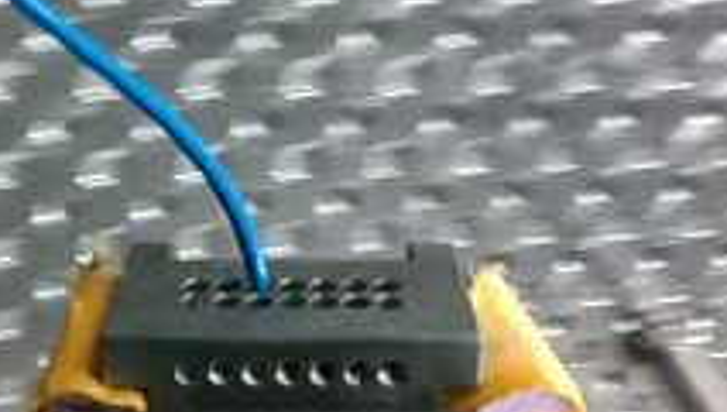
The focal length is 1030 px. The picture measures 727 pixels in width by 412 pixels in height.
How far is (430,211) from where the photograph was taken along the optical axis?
9.12 inches

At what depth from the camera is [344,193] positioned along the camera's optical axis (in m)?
0.225

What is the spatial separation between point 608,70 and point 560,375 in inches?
4.62

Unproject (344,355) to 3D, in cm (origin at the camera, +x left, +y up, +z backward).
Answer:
(0.2, -1.6, -11.1)

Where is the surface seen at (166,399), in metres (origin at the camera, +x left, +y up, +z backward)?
(0.022, -0.021, -0.112)

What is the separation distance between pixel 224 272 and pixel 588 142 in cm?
13.0

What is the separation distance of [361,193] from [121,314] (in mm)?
116

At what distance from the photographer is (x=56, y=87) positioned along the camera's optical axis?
7.61 inches

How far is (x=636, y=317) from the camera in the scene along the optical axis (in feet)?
0.875

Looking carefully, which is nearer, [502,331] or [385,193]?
[502,331]

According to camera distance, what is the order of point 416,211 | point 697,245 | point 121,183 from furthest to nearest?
point 697,245
point 416,211
point 121,183

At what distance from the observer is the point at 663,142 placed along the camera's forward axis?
235 mm

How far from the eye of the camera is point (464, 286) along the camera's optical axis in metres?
0.120

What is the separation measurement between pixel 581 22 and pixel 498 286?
3.91 inches

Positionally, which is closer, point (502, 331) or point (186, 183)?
point (502, 331)

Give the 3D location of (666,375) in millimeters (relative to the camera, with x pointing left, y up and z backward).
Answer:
(-75, -42, -268)

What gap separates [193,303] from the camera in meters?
0.116

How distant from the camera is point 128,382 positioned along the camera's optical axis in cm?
11.1

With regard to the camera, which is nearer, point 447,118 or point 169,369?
point 169,369

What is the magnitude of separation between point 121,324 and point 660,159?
6.27 inches

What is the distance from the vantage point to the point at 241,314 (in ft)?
0.372

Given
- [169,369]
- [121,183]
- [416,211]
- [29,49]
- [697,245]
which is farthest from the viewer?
[697,245]
